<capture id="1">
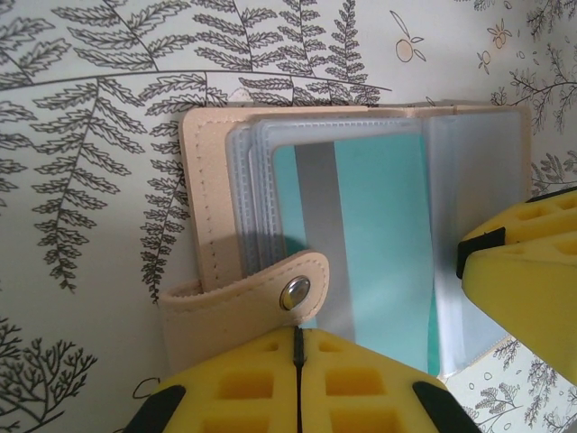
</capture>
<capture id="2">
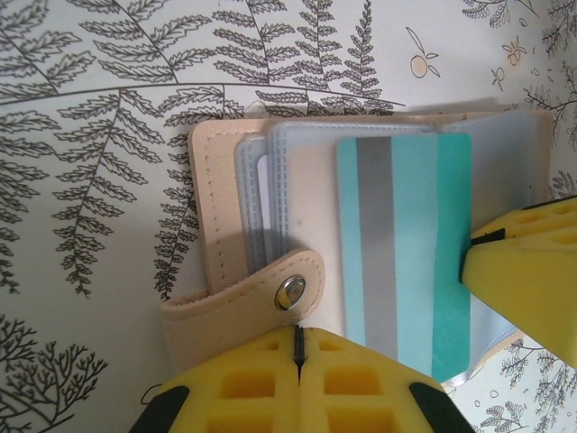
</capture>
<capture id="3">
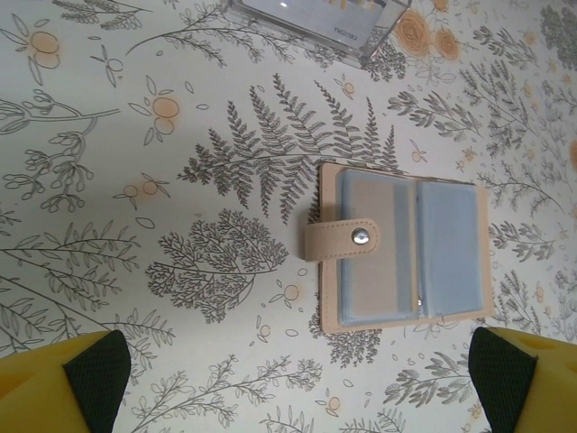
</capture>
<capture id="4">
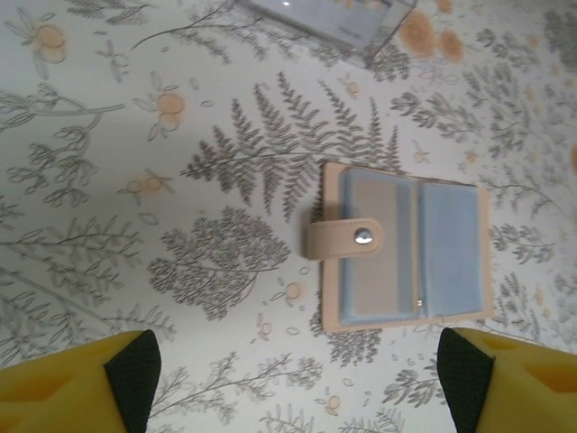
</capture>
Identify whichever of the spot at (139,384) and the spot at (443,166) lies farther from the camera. spot at (443,166)
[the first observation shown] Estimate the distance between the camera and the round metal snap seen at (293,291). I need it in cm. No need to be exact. 9
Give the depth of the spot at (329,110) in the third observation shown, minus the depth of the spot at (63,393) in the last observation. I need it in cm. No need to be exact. 17
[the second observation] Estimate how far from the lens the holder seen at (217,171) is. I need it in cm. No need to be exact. 9
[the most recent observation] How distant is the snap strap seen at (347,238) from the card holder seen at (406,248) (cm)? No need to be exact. 6
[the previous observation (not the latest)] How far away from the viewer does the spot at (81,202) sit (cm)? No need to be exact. 16
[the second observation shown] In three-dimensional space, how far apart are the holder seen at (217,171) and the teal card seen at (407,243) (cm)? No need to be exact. 6
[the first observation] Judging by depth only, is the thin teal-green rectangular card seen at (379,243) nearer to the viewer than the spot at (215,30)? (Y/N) N
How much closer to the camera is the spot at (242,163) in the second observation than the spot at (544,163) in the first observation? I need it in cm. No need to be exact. 10
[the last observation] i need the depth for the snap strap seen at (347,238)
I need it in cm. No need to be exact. 19
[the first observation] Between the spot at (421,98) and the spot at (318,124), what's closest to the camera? spot at (318,124)
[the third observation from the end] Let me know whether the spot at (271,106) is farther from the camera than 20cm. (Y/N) N
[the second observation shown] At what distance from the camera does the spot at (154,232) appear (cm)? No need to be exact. 8
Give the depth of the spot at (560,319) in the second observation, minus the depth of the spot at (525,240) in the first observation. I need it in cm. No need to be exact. -2
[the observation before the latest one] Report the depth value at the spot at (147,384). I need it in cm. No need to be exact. 16
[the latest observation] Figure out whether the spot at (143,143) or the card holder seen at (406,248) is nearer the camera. spot at (143,143)
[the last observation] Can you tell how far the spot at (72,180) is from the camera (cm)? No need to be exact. 16
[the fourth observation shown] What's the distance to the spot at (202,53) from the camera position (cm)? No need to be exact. 19
